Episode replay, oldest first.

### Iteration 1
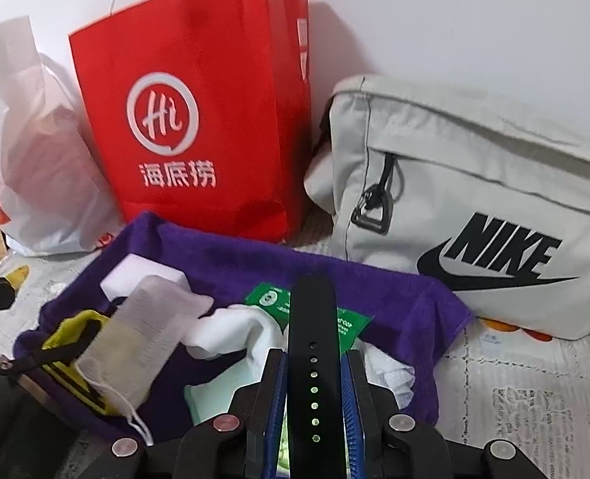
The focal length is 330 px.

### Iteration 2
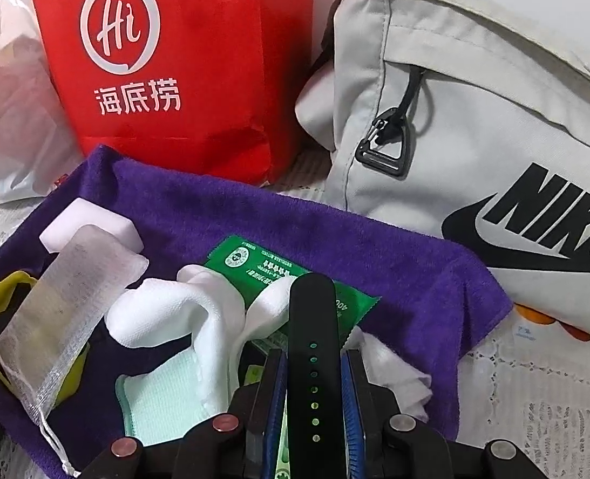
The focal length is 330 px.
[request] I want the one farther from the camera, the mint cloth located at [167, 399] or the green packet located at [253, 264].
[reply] green packet
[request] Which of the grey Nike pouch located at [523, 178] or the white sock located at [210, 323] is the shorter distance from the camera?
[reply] white sock
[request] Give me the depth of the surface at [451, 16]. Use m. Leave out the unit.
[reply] 0.136
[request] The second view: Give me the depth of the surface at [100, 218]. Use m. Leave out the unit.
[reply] 0.213
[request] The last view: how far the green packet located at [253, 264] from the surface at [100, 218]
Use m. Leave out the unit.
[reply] 0.121
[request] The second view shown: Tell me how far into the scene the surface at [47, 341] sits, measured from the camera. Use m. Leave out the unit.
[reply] 0.138
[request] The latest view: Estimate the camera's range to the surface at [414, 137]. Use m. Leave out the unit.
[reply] 0.170
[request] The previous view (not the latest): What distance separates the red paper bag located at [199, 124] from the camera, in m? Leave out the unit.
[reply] 0.281
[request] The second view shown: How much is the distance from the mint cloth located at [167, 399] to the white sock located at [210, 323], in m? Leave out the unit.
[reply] 0.055
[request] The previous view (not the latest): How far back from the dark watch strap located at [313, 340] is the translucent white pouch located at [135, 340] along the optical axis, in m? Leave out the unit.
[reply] 0.094
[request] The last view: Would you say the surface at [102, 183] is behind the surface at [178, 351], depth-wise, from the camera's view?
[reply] Yes
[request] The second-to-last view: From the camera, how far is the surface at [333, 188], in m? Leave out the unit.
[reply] 0.295
